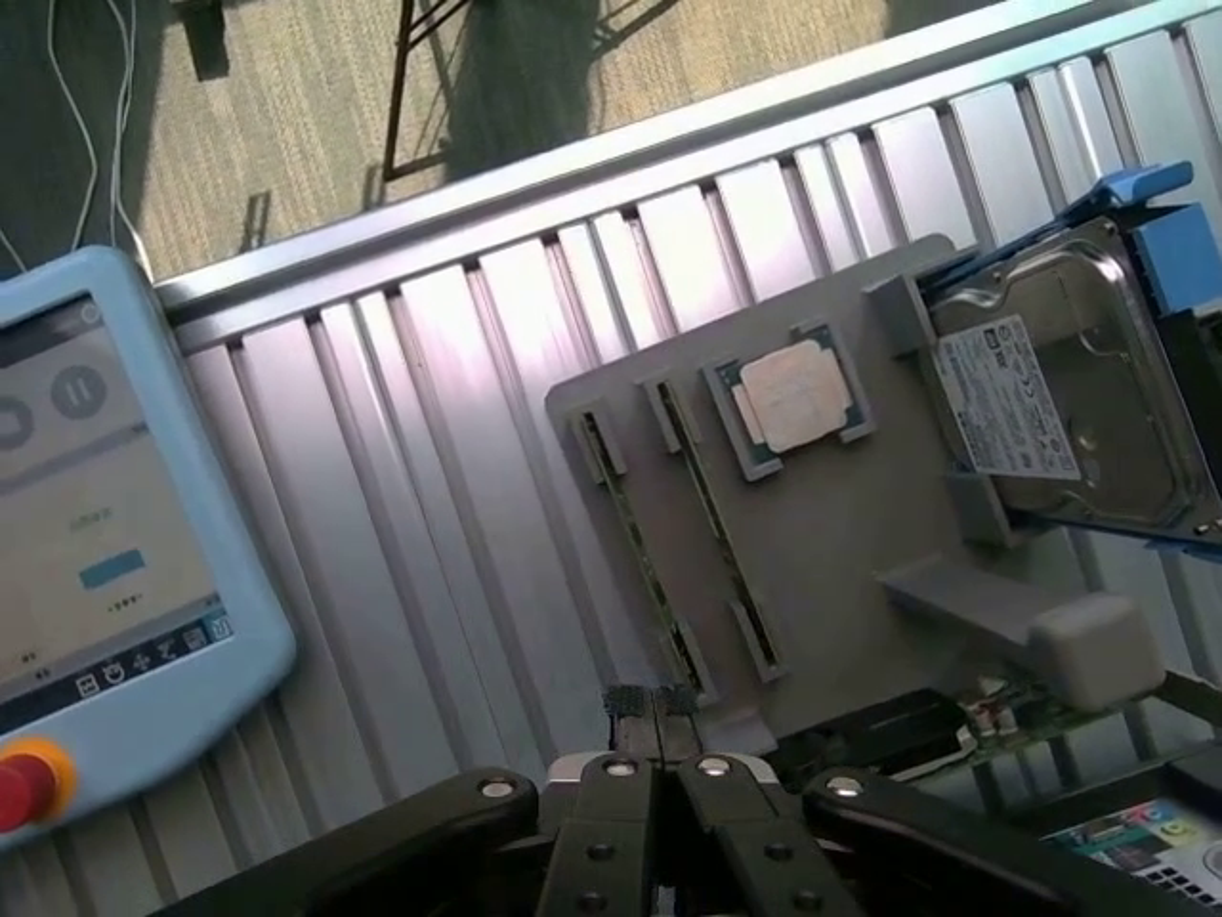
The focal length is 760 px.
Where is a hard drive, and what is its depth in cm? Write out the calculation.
Pixel: (1058, 400)
Edge pixels: (1010, 258), (1102, 527)
Size in the image = √((1102 − 1010)² + (527 − 258)²) = 284 px
Actual size ≈ 9.9 cm
Distance from the camera = focal length × actual size ÷ size in the image = 760 × 9.9 ÷ 284 = 26.5 cm
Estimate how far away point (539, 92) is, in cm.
118.5
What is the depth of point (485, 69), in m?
1.18
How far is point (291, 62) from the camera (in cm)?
118.5
